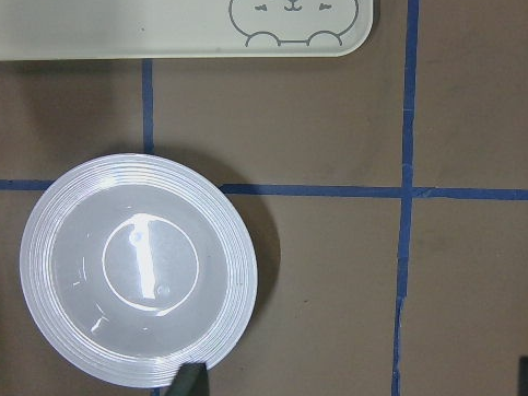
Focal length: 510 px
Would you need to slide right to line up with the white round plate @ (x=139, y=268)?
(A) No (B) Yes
A

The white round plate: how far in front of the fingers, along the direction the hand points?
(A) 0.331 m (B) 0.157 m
A

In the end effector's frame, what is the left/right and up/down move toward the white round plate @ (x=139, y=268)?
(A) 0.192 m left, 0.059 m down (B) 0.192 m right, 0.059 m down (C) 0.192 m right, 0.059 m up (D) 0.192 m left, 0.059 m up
A

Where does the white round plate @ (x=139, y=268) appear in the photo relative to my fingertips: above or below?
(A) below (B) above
B

